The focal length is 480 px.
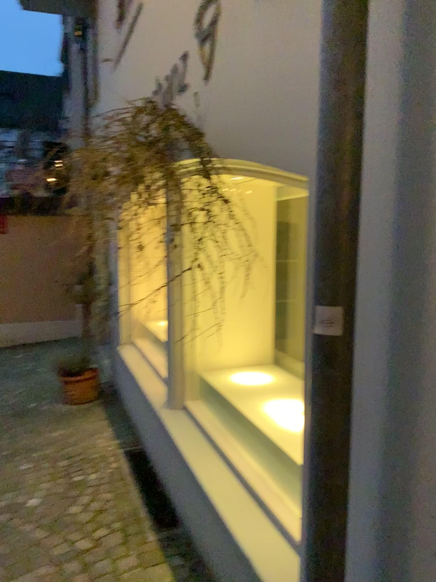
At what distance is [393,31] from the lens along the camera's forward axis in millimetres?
860

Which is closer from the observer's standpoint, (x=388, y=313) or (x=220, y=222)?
(x=388, y=313)

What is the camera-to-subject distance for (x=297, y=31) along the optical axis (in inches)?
47.3

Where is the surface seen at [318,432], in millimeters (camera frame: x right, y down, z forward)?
(183, 267, 873)

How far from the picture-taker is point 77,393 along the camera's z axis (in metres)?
4.40

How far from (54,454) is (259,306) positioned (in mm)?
1851

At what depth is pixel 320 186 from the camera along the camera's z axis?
84cm

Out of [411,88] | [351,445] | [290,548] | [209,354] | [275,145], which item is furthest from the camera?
[209,354]

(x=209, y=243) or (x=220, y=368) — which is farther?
(x=220, y=368)

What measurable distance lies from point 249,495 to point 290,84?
1.43 metres

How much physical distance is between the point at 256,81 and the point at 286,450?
1.30 meters

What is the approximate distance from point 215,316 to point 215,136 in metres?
1.14

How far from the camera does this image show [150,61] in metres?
2.97

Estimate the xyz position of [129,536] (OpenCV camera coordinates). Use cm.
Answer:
(-42, 122, 233)

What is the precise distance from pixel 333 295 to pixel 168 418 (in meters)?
2.01

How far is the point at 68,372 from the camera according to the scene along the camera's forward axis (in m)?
4.61

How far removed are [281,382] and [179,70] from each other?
1.57m

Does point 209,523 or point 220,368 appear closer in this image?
point 209,523

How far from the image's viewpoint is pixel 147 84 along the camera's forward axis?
276 cm

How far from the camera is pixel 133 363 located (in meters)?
3.61

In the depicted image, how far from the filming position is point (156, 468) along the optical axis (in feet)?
9.69

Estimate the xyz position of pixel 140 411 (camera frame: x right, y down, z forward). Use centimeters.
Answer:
(-51, 85, 321)

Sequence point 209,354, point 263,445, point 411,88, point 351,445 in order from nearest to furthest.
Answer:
point 411,88, point 351,445, point 263,445, point 209,354
